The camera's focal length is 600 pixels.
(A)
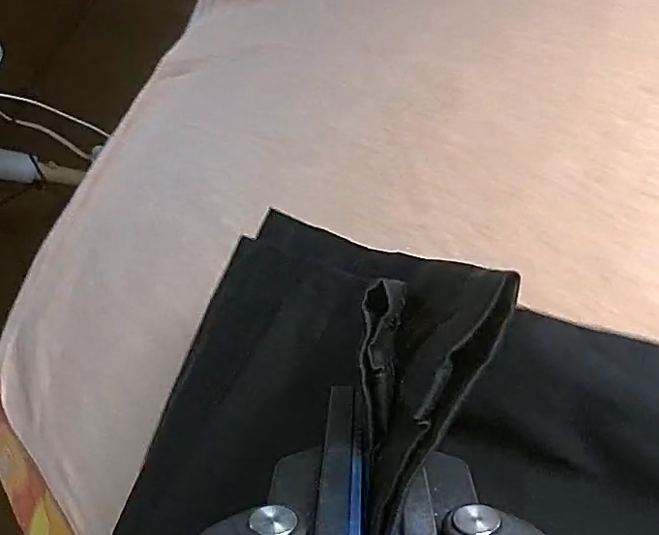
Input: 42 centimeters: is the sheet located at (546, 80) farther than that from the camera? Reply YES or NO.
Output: NO.
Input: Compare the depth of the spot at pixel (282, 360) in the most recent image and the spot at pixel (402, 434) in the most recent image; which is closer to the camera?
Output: spot at pixel (402, 434) in the most recent image
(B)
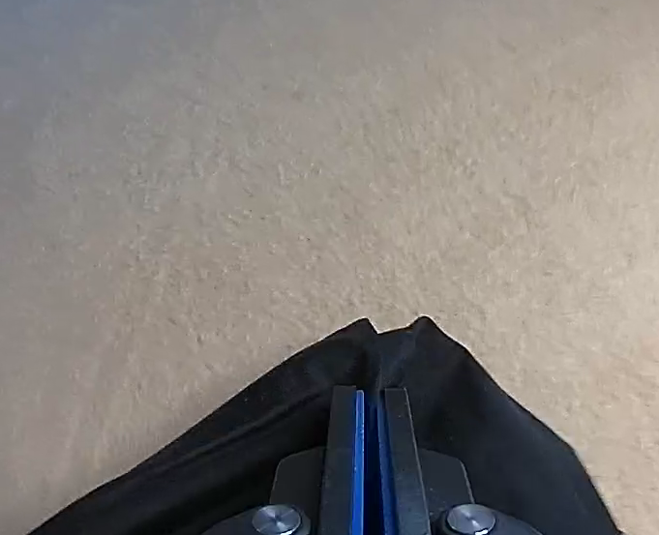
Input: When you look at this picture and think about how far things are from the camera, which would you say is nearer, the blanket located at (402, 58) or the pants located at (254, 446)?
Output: pants
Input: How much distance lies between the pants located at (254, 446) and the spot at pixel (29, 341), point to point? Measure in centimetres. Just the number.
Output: 9.5
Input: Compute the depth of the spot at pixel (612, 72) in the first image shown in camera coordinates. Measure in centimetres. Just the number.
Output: 22.7
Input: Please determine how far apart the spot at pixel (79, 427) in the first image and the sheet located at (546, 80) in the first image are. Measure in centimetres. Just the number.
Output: 31.5
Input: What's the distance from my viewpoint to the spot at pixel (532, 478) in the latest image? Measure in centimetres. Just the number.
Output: 13.2
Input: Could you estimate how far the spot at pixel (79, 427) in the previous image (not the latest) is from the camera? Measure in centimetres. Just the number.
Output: 32.7
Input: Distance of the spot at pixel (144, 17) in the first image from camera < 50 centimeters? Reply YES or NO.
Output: NO.
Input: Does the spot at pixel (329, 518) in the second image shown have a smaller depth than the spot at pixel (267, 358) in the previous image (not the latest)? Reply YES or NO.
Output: YES.
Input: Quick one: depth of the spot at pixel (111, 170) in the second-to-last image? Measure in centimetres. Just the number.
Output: 38.1
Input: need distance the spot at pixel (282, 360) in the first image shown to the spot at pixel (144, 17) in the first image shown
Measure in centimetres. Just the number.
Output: 115.3
